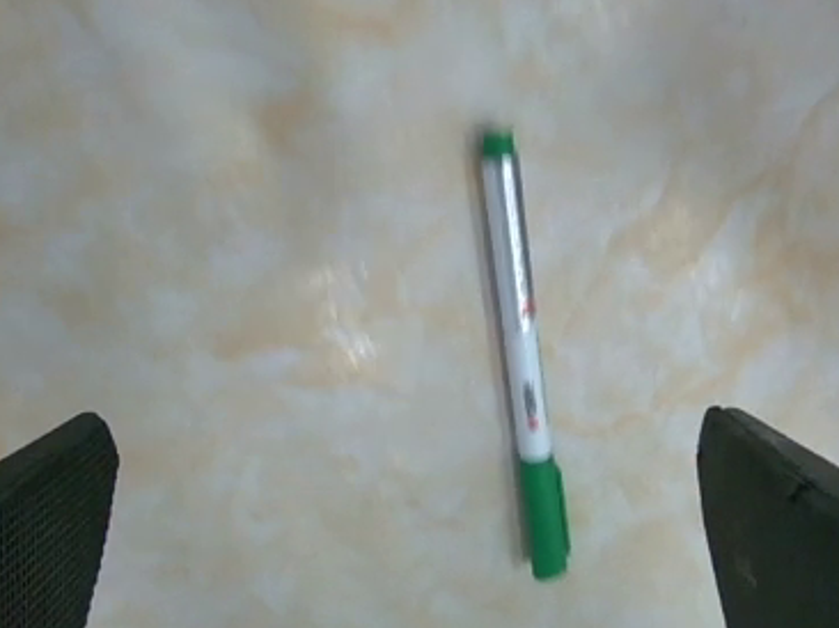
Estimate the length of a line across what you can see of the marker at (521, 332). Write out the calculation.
Actual size ≈ 14.5 cm
Endpoints: (495, 128), (552, 576)
Apparent size = √((552 − 495)² + (576 − 128)²) = 452 px
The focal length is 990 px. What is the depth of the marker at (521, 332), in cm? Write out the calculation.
Depth = focal length × actual size ÷ apparent size = 990 × 14.5 ÷ 452 = 31.8 cm
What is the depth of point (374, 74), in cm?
27.4
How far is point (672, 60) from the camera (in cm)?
29.5
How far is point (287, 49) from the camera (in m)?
0.267
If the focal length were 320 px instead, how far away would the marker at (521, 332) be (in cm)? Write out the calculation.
Depth = focal length × actual size ÷ apparent size = 320 × 14.5 ÷ 452 = 10.3 cm
